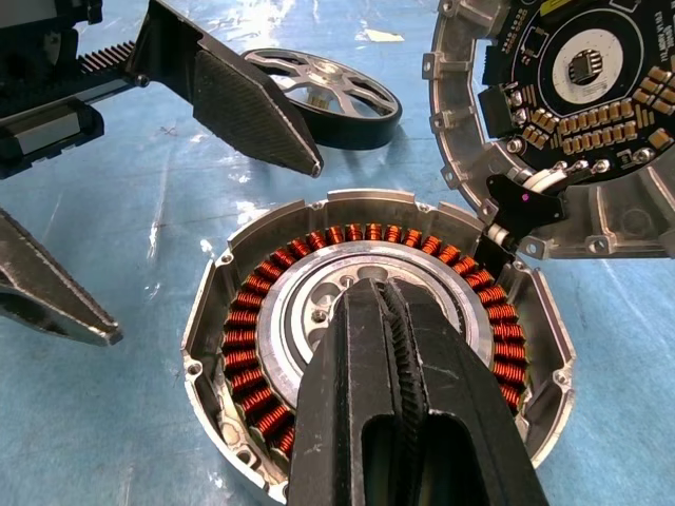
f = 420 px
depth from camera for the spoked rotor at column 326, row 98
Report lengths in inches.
approximately 7.7 inches
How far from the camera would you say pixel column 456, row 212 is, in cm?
approximately 12.7 centimeters
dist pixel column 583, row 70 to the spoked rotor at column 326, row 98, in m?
approximately 0.123 meters
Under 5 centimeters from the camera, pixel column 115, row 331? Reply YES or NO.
NO
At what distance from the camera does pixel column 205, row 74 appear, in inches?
approximately 5.0 inches
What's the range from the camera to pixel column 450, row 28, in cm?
approximately 11.6 centimeters
